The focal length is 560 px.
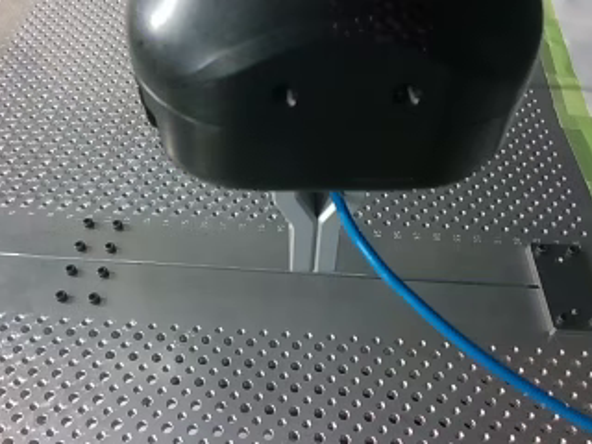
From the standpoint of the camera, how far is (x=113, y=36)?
0.800 metres

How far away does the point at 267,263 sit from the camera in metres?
0.546

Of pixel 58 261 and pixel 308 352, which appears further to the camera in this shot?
pixel 58 261

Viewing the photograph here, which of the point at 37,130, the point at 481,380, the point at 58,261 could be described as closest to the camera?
the point at 481,380

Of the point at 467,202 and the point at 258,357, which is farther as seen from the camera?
the point at 467,202

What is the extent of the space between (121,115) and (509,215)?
46.3cm

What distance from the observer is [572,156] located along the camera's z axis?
672 millimetres

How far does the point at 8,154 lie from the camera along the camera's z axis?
631 mm

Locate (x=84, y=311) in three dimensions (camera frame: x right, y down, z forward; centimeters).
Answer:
(-19.2, 8.1, 50.0)

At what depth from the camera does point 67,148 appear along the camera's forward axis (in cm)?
64.2

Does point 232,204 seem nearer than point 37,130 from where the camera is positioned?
Yes

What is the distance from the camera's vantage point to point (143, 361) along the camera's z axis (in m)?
0.471

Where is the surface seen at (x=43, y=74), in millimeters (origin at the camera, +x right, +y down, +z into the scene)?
(-332, -193, 733)

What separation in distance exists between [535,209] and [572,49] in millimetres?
345

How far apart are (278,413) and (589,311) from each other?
30.0cm

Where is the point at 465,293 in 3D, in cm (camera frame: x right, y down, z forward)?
(15.9, 6.7, 53.6)

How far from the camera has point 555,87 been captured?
0.760 meters

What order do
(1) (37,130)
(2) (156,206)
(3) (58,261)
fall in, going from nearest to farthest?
(3) (58,261) → (2) (156,206) → (1) (37,130)

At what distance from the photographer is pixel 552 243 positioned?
22.91 inches

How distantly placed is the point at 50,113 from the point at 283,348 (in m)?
0.426

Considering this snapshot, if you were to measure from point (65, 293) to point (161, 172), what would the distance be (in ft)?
0.582

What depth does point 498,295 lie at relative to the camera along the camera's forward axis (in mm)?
536

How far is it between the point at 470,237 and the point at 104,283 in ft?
1.199
